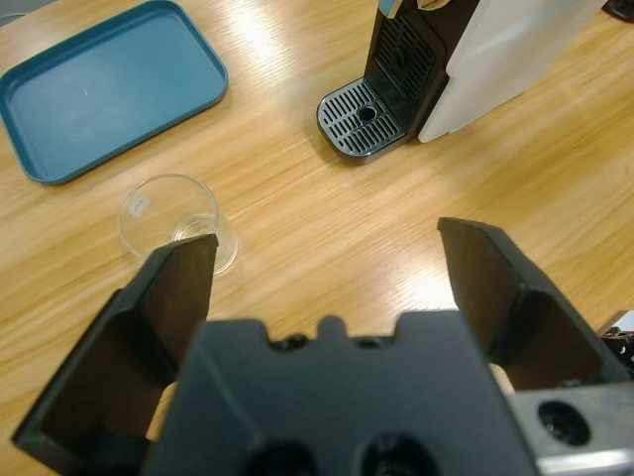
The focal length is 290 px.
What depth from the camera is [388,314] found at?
11.71 inches

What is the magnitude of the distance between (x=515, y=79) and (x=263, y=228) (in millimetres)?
310

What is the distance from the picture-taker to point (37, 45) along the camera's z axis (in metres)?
0.342

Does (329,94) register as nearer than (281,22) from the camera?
Yes

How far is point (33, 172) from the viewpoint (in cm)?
30.3

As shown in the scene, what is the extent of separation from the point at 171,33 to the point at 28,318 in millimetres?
355

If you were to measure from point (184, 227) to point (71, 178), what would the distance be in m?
0.134

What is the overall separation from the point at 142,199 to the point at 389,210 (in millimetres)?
234

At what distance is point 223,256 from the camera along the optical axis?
11.78 inches

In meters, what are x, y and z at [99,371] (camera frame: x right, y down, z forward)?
(-0.050, 0.025, 0.065)

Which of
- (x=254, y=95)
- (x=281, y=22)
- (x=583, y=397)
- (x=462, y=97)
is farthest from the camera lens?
(x=281, y=22)

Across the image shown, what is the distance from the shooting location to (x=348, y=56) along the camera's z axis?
14.23 inches

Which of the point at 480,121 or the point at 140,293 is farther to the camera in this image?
the point at 480,121

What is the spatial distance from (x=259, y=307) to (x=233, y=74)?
0.900 ft

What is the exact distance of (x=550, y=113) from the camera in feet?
1.182

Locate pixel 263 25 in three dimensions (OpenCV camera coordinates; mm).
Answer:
(-76, -289, 364)

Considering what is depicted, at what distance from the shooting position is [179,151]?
0.322m

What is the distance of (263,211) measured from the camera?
0.313 m

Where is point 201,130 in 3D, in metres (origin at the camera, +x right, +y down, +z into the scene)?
(-0.137, -0.142, 0.329)

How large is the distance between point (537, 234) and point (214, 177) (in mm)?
360

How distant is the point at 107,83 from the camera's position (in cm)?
33.3

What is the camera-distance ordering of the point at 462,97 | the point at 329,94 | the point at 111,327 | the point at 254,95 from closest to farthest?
the point at 111,327, the point at 462,97, the point at 329,94, the point at 254,95

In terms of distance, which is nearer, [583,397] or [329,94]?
[583,397]
